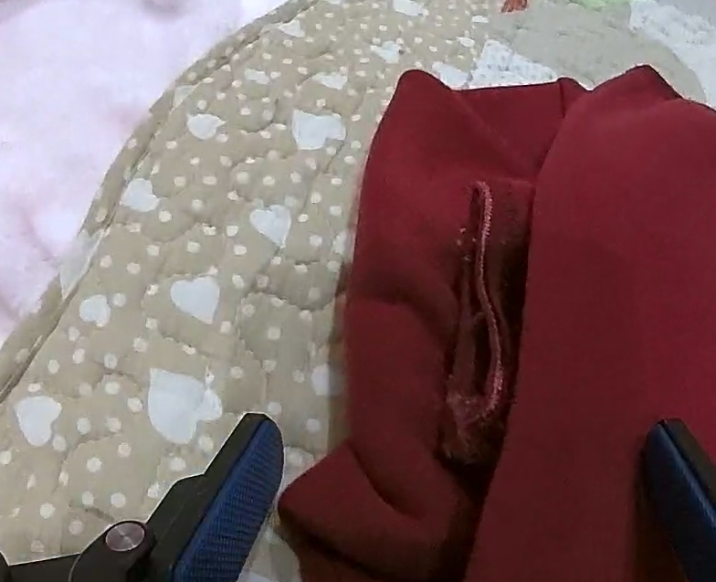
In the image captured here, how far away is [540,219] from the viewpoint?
125mm

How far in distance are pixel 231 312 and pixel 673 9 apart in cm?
34.1

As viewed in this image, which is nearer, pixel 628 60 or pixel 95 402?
pixel 95 402

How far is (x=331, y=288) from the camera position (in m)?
0.150

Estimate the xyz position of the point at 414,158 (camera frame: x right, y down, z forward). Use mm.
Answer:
(15, -37, 154)

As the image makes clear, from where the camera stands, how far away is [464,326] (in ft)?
0.379

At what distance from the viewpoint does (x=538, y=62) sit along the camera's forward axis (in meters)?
0.234

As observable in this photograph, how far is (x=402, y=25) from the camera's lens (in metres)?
0.221

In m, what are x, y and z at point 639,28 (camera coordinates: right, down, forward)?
(0.161, -0.158, 0.278)

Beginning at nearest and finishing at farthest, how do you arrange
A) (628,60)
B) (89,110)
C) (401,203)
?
(401,203)
(89,110)
(628,60)

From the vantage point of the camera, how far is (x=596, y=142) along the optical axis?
0.489 feet

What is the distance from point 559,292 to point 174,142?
11.6cm

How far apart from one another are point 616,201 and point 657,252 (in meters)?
0.017

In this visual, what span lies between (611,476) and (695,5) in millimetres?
364

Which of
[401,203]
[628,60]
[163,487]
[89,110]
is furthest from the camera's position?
[628,60]

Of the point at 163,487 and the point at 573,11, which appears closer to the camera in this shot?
the point at 163,487

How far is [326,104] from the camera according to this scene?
18.5 centimetres

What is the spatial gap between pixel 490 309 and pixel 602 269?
3.2 cm

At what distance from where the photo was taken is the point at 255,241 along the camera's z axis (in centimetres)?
15.1

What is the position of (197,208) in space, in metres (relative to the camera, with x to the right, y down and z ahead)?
(-0.045, -0.022, 0.150)

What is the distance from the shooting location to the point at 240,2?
0.681ft

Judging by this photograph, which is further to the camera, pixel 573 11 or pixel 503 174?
pixel 573 11

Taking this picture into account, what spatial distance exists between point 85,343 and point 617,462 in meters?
0.122
